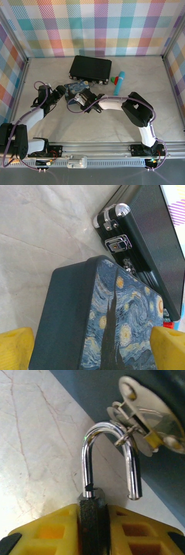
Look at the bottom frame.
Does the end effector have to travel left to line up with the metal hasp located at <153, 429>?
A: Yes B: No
B
